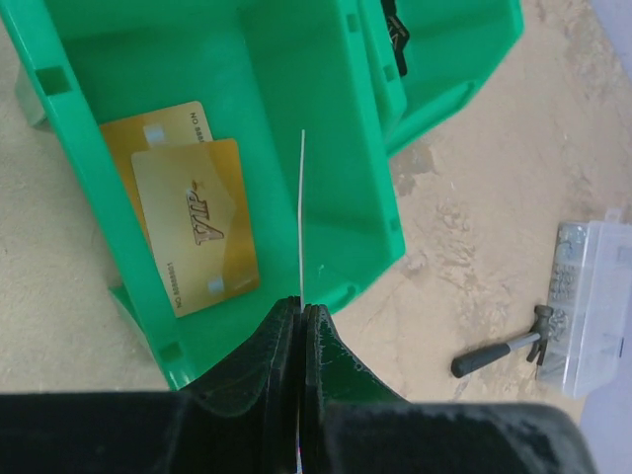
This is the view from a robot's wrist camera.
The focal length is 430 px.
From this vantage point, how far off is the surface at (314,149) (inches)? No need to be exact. 9 inches
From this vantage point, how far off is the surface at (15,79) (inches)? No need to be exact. 7 inches
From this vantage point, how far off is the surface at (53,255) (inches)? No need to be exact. 7 inches
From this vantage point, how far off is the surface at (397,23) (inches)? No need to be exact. 11 inches
